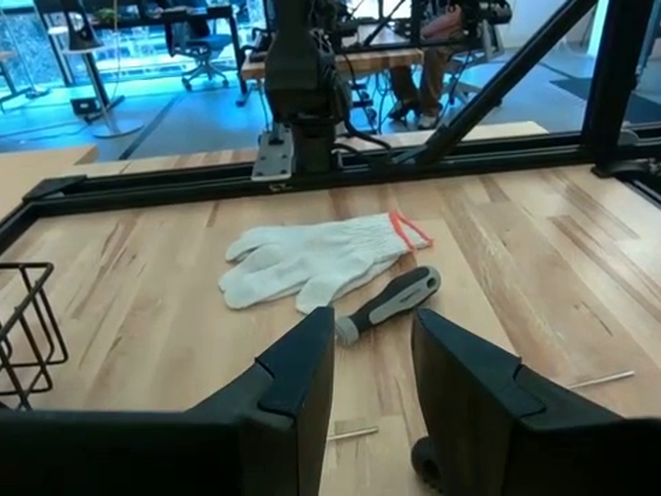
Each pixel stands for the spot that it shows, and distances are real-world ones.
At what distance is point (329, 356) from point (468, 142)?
573mm

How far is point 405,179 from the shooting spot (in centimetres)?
57.1

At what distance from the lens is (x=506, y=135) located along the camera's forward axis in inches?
26.12

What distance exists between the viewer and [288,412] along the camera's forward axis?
5.9 centimetres

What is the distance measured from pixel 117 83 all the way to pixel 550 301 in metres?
4.260

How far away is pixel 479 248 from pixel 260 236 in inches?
8.55

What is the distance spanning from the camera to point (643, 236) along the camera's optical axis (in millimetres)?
428

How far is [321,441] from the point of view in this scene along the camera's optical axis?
0.272 ft

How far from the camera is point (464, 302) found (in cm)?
36.9

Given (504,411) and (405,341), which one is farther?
(405,341)

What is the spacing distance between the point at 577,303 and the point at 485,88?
289mm

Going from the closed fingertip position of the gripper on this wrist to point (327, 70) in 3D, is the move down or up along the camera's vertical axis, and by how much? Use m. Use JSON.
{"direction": "up", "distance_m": 0.221}

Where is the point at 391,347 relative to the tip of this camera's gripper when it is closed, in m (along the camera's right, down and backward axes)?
(0.035, 0.055, -0.225)

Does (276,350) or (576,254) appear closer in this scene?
(276,350)

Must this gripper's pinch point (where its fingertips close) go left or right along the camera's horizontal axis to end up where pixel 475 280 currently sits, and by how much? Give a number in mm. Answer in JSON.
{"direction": "right", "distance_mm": 118}

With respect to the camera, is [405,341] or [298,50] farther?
[298,50]

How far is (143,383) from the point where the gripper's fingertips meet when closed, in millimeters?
273

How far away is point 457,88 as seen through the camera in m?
3.177

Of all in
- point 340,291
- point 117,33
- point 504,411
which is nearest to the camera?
point 504,411

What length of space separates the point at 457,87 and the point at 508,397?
11.273 feet

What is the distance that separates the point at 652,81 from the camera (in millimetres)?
3314

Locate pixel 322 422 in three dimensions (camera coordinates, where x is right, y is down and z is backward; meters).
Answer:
(-0.001, 0.033, -0.084)

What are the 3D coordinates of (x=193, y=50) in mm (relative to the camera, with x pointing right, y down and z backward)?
(-1151, -1660, -3745)

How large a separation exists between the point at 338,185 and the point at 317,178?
28 mm

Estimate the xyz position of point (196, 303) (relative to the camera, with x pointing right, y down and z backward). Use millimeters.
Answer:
(-120, 50, -398)

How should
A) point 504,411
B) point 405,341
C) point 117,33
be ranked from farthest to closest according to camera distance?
point 117,33 > point 405,341 > point 504,411

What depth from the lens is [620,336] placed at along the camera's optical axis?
0.323 m
